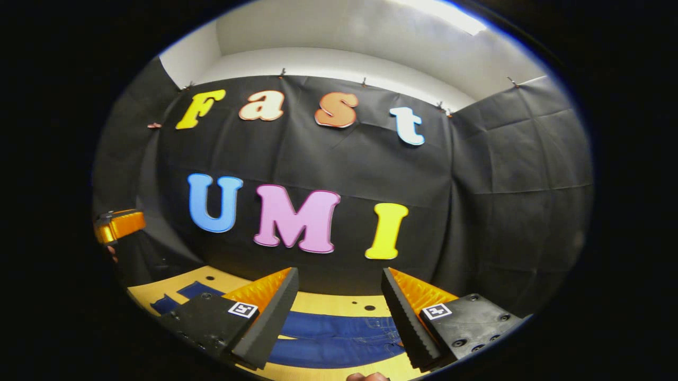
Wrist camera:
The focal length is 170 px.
1. The point at (304, 293) — depth in inches? Number only.
26.7
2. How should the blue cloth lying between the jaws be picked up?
Pinch a loose fold of the fabric gently between the two jaws and lift slowly.
3. Is the table at (328, 304) less than 20 inches out from the lens? Yes or no?
no
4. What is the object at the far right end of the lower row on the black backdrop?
It is a yellow letter I.
5. the depth at the point at (443, 268) in inches? Number only.
28.8
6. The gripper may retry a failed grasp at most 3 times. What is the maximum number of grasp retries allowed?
3 retries
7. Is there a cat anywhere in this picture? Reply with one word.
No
